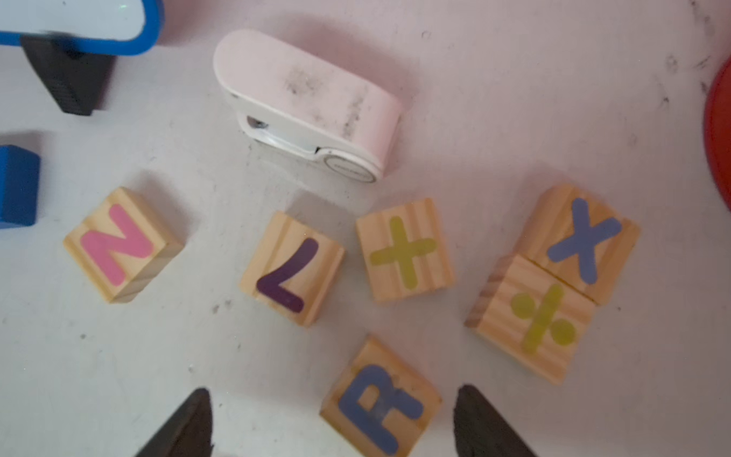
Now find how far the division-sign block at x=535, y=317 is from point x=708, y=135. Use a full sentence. As the crow flies, point x=708, y=135 to the division-sign block at x=535, y=317 is 0.101 metres.
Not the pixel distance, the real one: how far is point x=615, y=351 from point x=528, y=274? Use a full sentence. A string stretched from point x=615, y=351 to point x=528, y=274 would measure 0.046 metres.
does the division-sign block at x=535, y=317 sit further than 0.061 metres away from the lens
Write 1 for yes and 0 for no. 1
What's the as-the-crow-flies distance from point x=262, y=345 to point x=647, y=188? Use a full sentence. The 3D distance between point x=262, y=345 and point x=647, y=188 comes to 0.163 metres.
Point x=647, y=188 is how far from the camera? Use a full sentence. The range from the camera to point x=647, y=188 is 0.152 metres.
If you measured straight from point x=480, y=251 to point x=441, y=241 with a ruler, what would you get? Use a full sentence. The Euclidean distance from point x=480, y=251 to point x=441, y=241 measures 0.024 metres.
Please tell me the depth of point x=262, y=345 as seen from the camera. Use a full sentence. From the viewpoint of this photo, point x=262, y=345 is 0.142 metres away.
